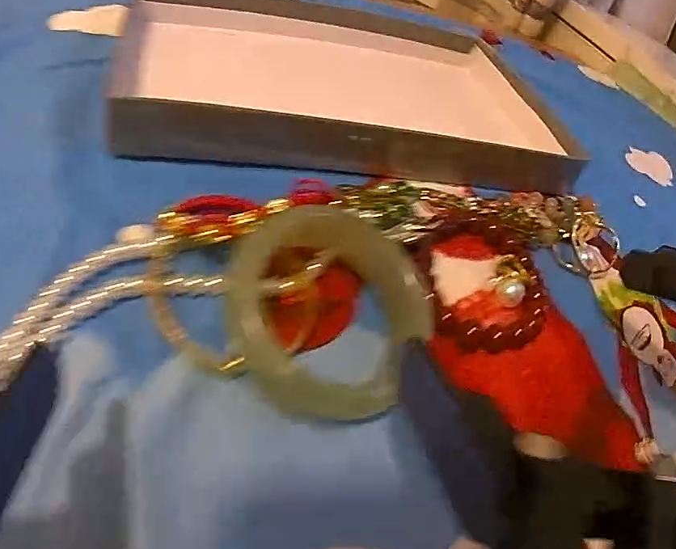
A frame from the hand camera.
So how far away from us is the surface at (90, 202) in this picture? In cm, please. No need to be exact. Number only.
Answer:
19
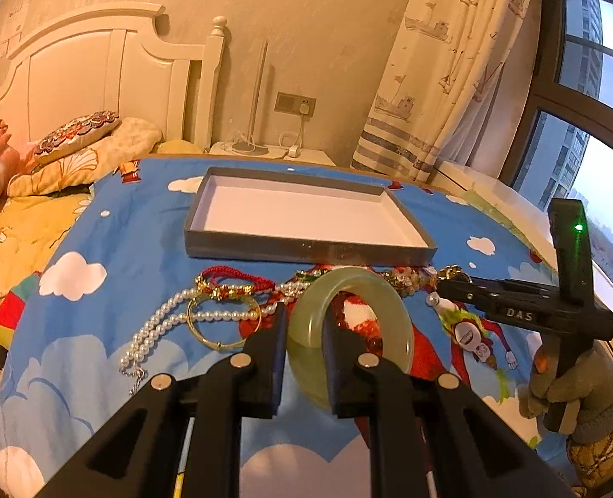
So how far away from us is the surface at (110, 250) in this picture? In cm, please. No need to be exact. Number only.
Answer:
22
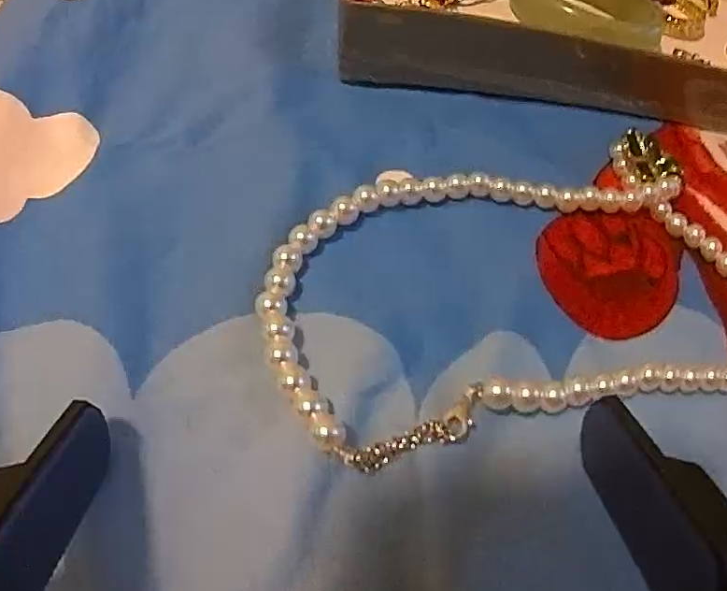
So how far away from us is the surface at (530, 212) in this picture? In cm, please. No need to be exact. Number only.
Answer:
17
